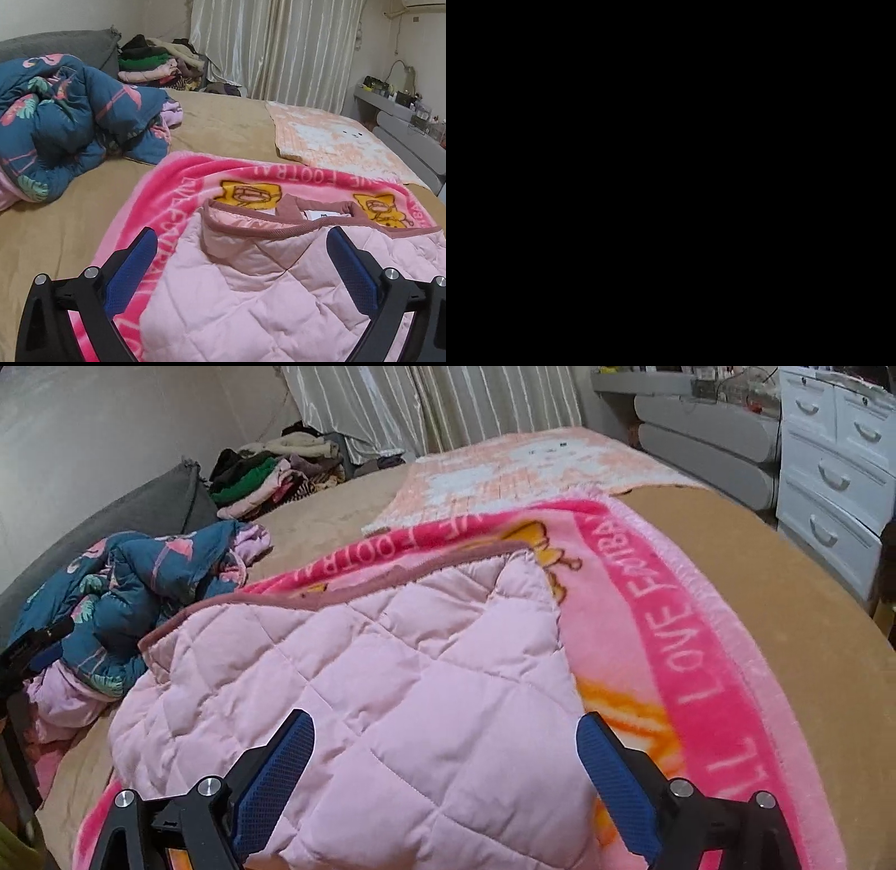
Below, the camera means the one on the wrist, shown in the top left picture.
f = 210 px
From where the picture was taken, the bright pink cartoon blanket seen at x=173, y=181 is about 53.8 cm away.
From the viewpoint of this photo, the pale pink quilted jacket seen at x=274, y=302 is 20.6 cm away.
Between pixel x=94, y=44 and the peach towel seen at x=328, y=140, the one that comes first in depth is the peach towel seen at x=328, y=140.
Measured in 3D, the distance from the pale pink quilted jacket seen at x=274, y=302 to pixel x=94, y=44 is 195.2 cm.
